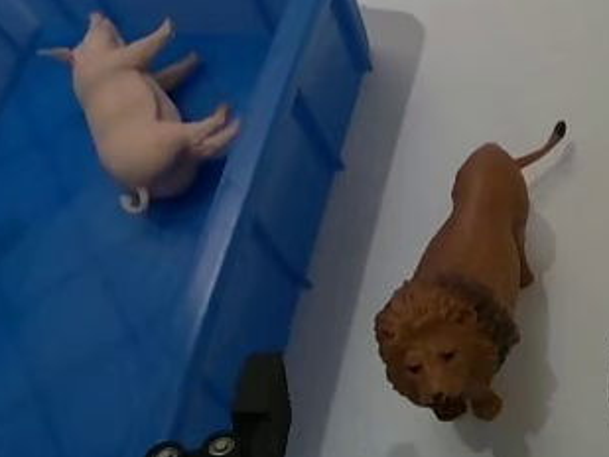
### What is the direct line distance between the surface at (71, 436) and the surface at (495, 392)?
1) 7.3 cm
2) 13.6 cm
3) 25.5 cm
2)

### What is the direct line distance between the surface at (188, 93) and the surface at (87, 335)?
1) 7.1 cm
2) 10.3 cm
2)

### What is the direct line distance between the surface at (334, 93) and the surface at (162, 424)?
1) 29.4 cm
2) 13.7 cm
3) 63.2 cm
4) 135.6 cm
2)

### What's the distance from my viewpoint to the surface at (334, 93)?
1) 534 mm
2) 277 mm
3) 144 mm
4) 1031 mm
2)

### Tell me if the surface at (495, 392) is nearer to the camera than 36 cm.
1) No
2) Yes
2)

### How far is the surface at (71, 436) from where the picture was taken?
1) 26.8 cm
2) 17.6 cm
1)

